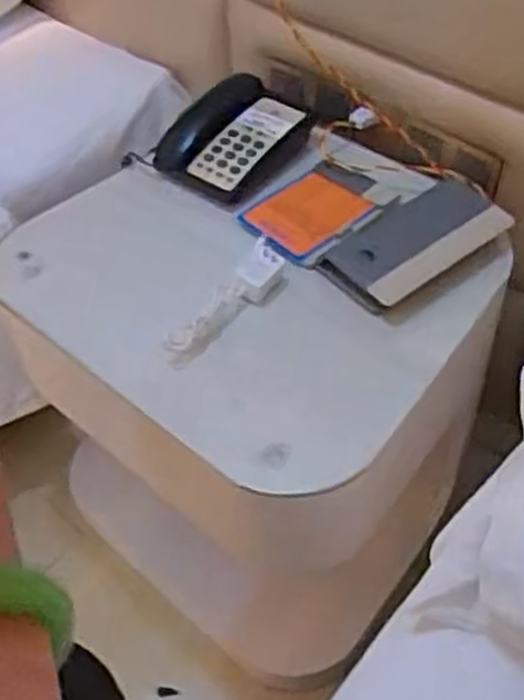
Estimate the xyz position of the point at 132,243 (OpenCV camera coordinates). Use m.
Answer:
(-0.174, -0.144, 1.136)

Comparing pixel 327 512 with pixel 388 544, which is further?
pixel 388 544

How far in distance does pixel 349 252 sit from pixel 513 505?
1.337 feet

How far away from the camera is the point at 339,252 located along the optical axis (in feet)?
3.515

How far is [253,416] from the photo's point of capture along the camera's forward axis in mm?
956

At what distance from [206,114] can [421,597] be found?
79.1 cm

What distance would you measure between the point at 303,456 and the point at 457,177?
0.490 metres

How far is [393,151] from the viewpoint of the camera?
1224 millimetres

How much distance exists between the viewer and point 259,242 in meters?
1.096

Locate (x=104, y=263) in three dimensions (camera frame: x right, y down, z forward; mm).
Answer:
(-209, -115, 1119)

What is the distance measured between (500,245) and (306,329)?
279 mm

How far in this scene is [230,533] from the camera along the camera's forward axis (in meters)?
1.043

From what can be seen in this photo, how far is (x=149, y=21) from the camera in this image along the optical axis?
1.482 meters

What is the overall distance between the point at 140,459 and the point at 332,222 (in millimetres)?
399

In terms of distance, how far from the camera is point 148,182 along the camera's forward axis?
1.211 meters

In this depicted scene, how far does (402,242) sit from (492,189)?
23.8cm

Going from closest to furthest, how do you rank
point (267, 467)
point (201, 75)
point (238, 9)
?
1. point (267, 467)
2. point (238, 9)
3. point (201, 75)

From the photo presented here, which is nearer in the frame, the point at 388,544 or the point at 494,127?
the point at 494,127

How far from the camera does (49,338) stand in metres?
1.024

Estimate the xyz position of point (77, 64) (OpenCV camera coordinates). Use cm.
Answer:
(-35.5, -54.9, 160.7)

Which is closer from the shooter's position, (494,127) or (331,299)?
(331,299)

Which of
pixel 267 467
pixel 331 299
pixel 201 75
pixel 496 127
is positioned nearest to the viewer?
pixel 267 467

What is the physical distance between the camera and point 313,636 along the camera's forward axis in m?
1.419
